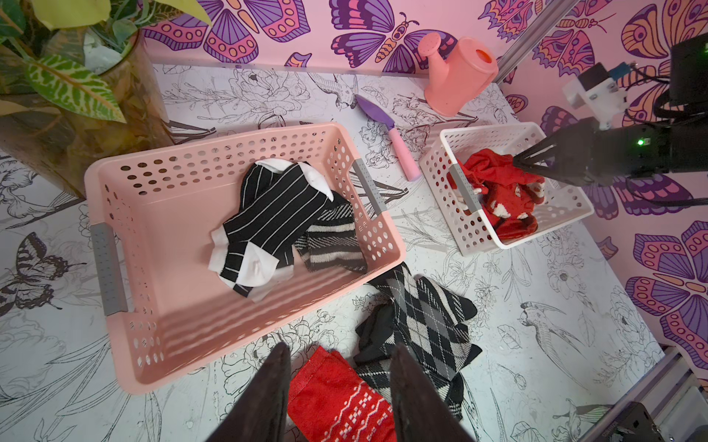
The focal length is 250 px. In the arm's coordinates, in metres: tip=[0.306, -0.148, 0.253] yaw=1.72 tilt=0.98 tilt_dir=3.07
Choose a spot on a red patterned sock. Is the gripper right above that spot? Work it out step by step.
Red patterned sock: pixel (335, 407)
Going straight down, the gripper lands at: (281, 355)
Offset right in the image ≈ 0.061 m
Offset up in the image ≈ -0.048 m
Image right, in the arm's axes = (cos(yaw), sin(yaw)) = (cos(1.72), sin(1.72)) = (-0.149, 0.989)
Image up, in the arm's axes = (-sin(yaw), cos(yaw)) = (-0.989, -0.149)
Move = offset right × image right + offset up × image up = 0.061 × (-0.149, 0.989) + (-0.048) × (-0.989, -0.149) = (0.038, 0.067) m
Goal = tip + move = (0.306, -0.148) + (0.038, 0.067) = (0.344, -0.081) m
Length of the move = √(0.038² + 0.067²) = 0.077 m
Lined up (within 0.02 m)? 0.077 ≥ 0.02, so no
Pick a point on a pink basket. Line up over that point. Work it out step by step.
Pink basket: pixel (160, 195)
Going straight down, the gripper lands at: (281, 355)
Offset right in the image ≈ -0.170 m
Offset up in the image ≈ 0.170 m
Image right, in the arm's axes = (cos(yaw), sin(yaw)) = (cos(1.72), sin(1.72)) = (-0.149, 0.989)
Image up, in the arm's axes = (-sin(yaw), cos(yaw)) = (-0.989, -0.149)
Move = offset right × image right + offset up × image up = -0.170 × (-0.149, 0.989) + 0.170 × (-0.989, -0.149) = (-0.143, -0.193) m
Goal = tip + move = (0.306, -0.148) + (-0.143, -0.193) = (0.163, -0.341) m
Length of the move = √((-0.143)² + (-0.193)²) = 0.240 m
Lined up already (within 0.02 m)? 0.240 ≥ 0.02, so no
